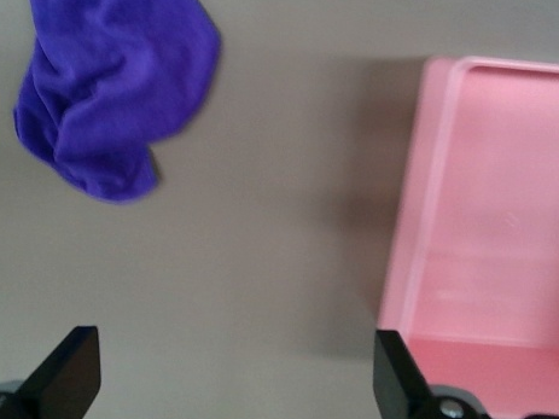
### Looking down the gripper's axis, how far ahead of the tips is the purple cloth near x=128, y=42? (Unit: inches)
10.7 inches or so.

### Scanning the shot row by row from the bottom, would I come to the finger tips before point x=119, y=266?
Yes.

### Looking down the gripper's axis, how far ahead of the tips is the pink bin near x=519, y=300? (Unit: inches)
12.3 inches or so.

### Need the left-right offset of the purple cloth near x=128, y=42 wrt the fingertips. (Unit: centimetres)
Around 11.5 centimetres to the left.

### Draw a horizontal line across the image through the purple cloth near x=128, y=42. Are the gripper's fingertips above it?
No.

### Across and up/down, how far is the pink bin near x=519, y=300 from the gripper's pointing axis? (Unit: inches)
Go 10.8 inches to the right and 4.6 inches down.

